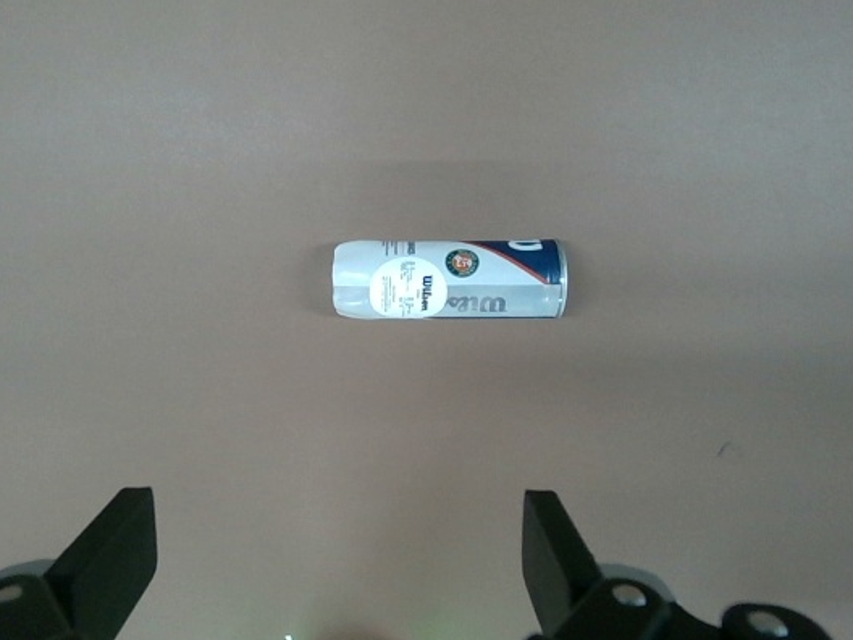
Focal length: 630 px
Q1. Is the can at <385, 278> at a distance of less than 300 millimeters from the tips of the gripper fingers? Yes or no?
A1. no

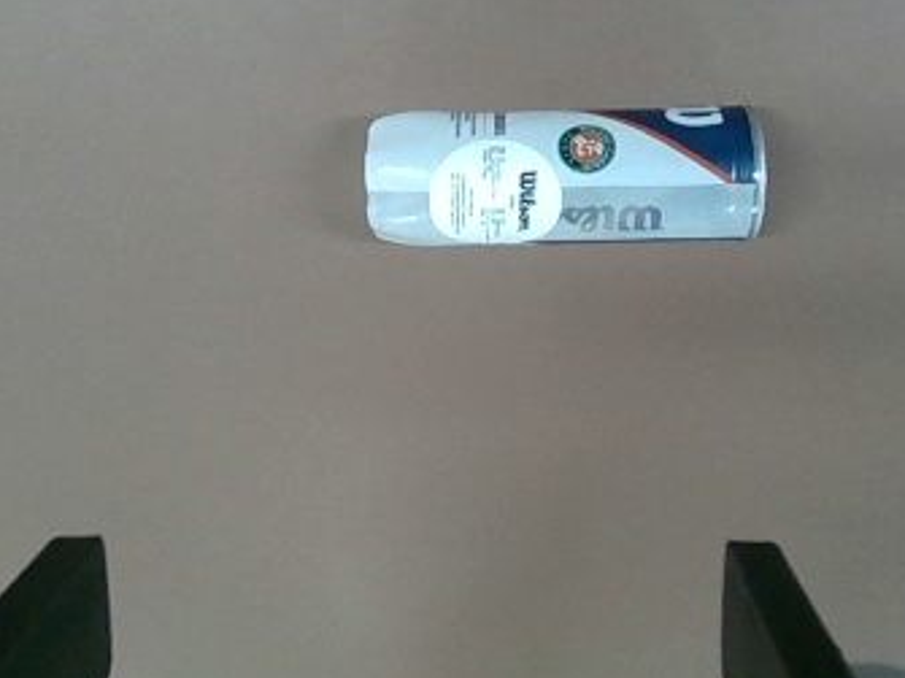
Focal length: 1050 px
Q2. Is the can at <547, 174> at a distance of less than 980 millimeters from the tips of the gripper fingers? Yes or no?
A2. yes

